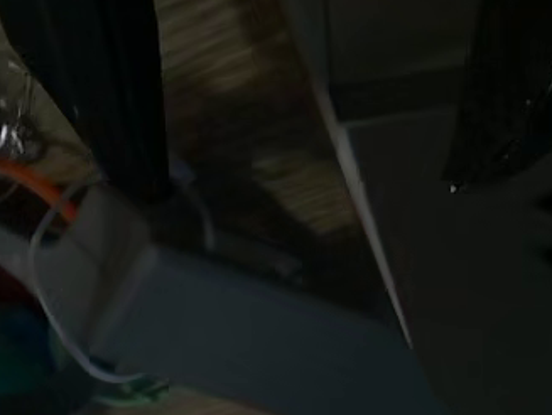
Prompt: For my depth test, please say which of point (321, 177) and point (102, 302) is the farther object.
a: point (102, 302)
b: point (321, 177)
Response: b: point (321, 177)

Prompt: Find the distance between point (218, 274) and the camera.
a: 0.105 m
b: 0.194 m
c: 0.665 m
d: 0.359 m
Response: a: 0.105 m

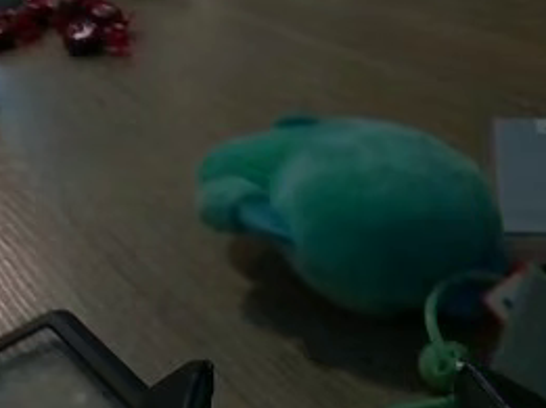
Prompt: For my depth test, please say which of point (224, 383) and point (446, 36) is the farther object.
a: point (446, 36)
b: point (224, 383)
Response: a: point (446, 36)

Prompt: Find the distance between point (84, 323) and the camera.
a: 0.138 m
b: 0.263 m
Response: b: 0.263 m

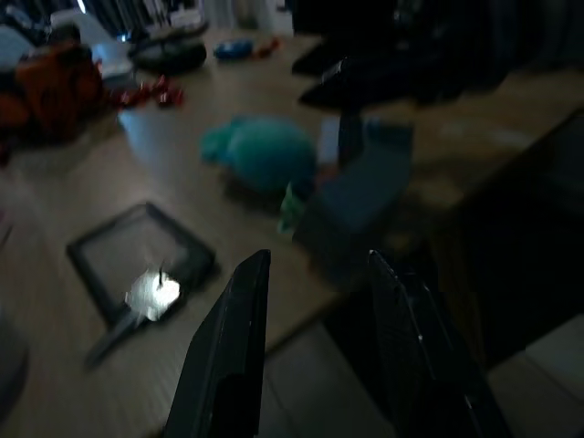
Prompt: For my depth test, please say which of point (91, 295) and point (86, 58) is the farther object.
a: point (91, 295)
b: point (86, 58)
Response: b: point (86, 58)

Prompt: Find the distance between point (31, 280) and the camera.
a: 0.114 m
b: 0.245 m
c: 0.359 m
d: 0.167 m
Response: b: 0.245 m

